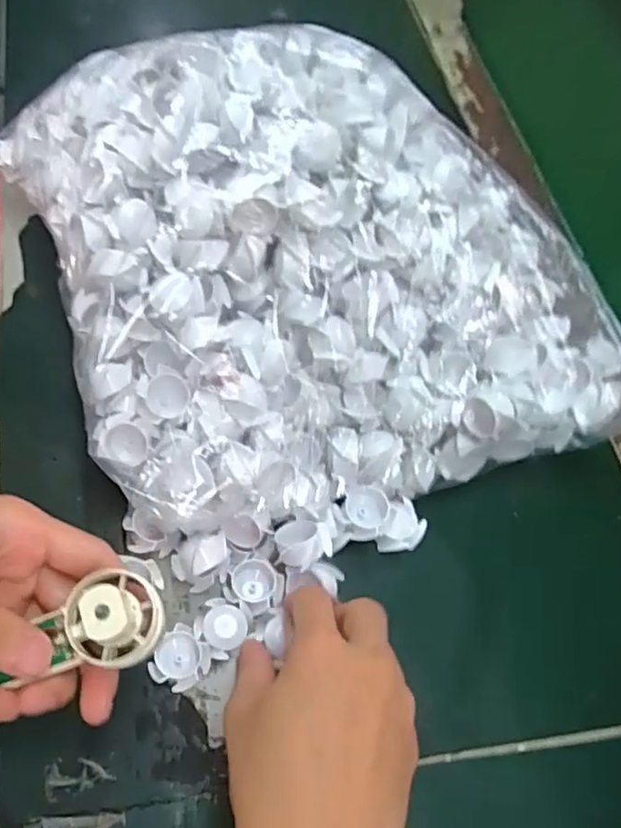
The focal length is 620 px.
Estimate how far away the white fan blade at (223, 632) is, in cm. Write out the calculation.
Opposite edges: (205, 604), (241, 645)
Physical size ≈ 2.9 cm
Apparent size = √((241 - 205)² + (645 - 604)²) = 55 px
Depth = focal length · physical size / apparent size = 620 · 2.9 / 55 = 32.7 cm
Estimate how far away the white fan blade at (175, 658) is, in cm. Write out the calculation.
Opposite edges: (191, 629), (159, 683)
Physical size ≈ 3.4 cm
Apparent size = √((191 - 159)² + (683 - 629)²) = 63 px
Depth = focal length · physical size / apparent size = 620 · 3.4 / 63 = 33.5 cm
